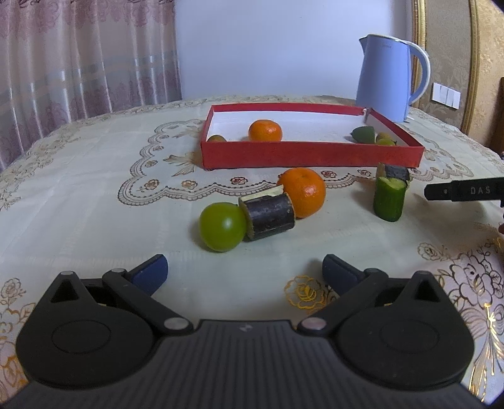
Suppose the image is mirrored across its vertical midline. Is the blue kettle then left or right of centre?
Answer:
left
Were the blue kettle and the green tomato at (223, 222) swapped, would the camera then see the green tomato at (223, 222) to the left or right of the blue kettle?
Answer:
right
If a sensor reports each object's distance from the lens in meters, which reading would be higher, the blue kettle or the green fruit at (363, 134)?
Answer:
the blue kettle
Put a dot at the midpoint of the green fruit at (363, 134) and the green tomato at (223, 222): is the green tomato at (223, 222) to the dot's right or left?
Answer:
left
